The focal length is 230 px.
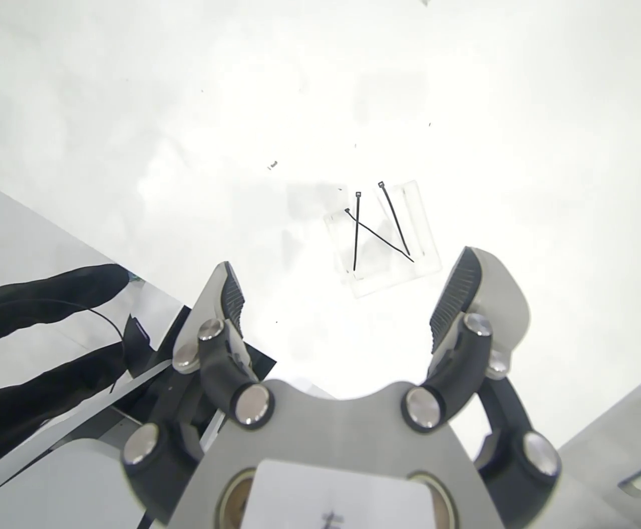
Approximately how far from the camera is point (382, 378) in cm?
29.3

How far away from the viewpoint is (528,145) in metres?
0.229

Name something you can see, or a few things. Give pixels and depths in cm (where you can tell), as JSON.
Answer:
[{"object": "white table", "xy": [151, 100], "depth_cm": 23.5}, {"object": "clear flat tray", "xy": [427, 234]}]

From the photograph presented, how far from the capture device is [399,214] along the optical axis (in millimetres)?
249

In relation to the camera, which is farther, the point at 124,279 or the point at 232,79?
the point at 124,279

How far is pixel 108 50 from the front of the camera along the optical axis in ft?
0.741

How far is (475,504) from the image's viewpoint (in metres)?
0.044

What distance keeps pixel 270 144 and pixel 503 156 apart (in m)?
0.245

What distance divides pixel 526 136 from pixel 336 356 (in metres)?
0.328

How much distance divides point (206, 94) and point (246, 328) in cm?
26.9

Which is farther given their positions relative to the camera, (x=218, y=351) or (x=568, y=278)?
(x=568, y=278)

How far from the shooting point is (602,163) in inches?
9.05

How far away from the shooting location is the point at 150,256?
0.271m

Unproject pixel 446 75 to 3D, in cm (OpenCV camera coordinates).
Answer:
(10.5, -16.8, 21.9)

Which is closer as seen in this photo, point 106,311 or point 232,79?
point 232,79

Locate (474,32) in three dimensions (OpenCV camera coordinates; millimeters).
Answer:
(127, -202, 210)

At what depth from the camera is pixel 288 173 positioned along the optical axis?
0.245 metres

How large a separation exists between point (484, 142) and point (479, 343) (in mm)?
237
